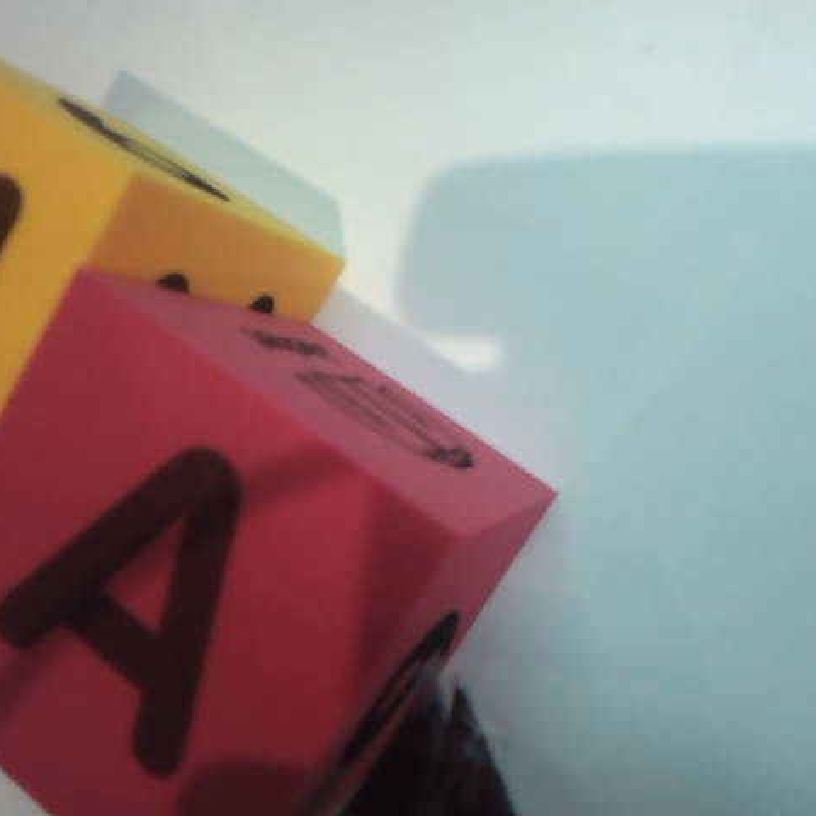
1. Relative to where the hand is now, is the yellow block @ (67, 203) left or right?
Left.
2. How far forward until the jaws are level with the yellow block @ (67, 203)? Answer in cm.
1.8 cm.
